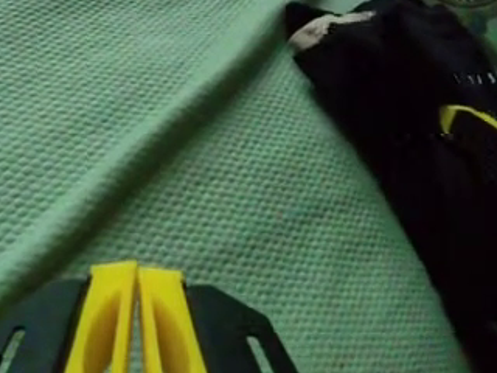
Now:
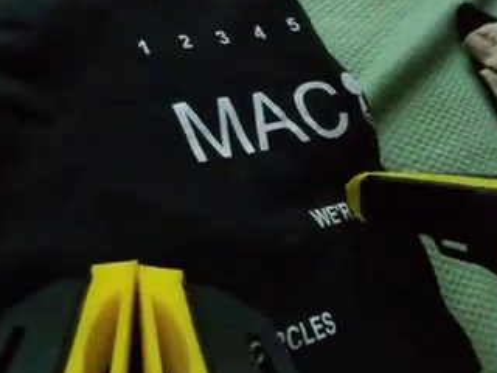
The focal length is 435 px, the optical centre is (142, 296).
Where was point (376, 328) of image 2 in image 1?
hidden
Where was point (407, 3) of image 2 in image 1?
[234, 10]
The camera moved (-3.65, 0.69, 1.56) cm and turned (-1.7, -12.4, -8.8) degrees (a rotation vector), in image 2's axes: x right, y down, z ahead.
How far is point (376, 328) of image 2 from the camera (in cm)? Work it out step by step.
Match in image 1: hidden, so can't triangulate
Depth ≈ 19.2 cm
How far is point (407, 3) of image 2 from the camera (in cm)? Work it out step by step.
Match in image 1: (234, 10)
Lens distortion: too large to triangulate
Depth ≈ 27.6 cm
